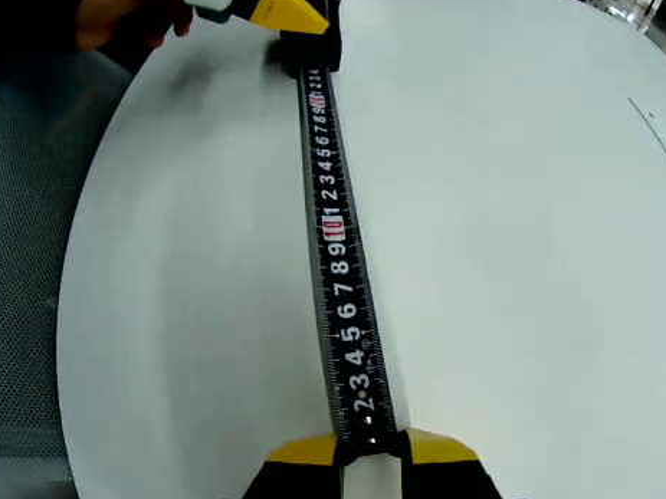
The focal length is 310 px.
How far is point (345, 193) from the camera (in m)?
0.15
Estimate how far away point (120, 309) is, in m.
0.15
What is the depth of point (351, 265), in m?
0.13
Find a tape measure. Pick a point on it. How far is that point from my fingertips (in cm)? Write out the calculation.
Where the fingertips would meet: pixel (371, 429), depth ≈ 12.5 cm
Tape measure: pixel (345, 317), depth ≈ 12.6 cm
Ahead = object depth - fingertip depth = 12.6 - 12.5 = 0.1 cm
Right of the fingertips ≈ -1.1 cm
Down from the fingertips ≈ -5.1 cm
Total distance = √(ahead² + right² + down²) = √(0.1² + (-1.1)² + (-5.1)²) = 5.2 cm
